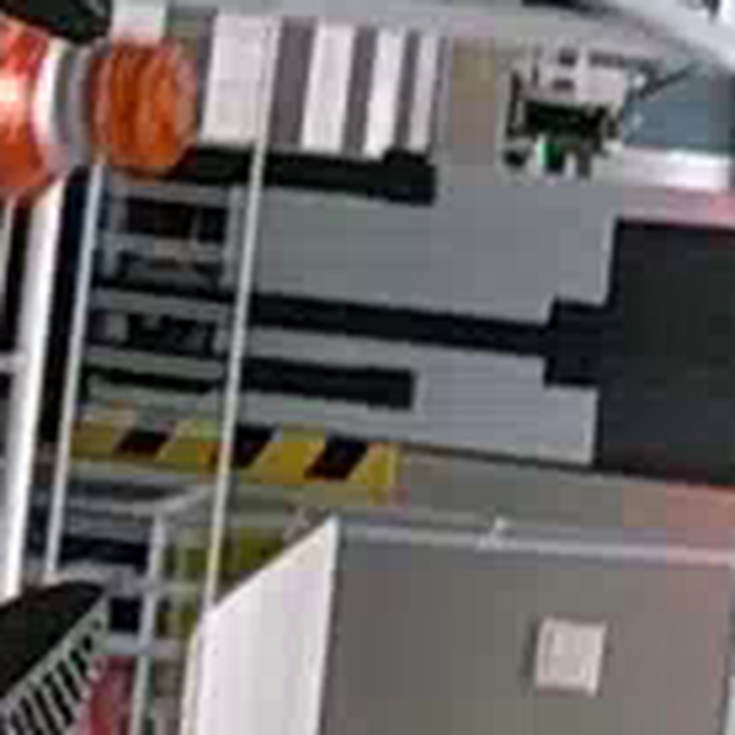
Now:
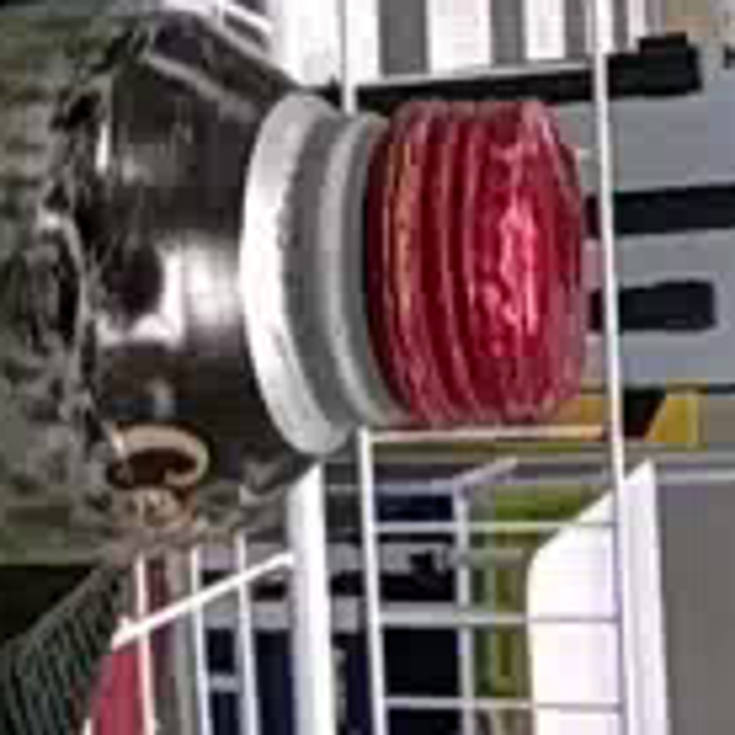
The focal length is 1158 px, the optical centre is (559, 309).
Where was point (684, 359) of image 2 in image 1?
[384, 431]
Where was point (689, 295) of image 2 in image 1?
[393, 383]
